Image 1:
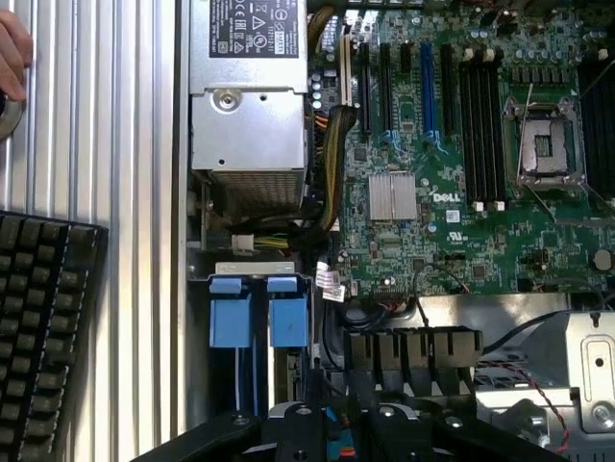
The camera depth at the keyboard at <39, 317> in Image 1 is 320 mm.
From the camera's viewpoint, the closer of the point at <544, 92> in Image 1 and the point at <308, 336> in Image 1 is the point at <308, 336> in Image 1.
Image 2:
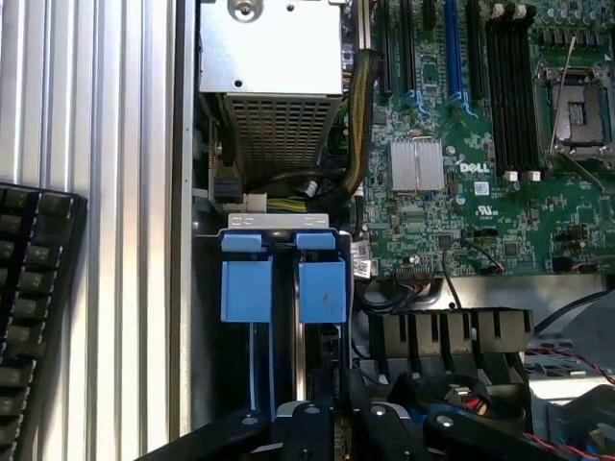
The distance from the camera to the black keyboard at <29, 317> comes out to 269 mm.
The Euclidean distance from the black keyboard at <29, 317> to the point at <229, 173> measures 194 mm.
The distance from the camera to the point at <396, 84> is 322 mm.
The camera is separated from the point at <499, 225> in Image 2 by 318 mm.
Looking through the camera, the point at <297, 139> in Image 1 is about 210 mm away.
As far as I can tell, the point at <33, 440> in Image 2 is 280 mm from the camera.
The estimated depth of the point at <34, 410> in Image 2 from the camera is 278 mm.
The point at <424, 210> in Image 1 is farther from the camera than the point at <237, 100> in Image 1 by 146 mm.
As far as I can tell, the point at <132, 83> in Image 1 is 380 mm from the camera.
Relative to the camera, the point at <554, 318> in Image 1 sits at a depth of 288 mm.
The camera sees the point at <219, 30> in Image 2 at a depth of 162 mm.
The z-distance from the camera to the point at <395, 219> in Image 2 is 307 mm.
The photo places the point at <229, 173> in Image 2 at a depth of 205 mm.
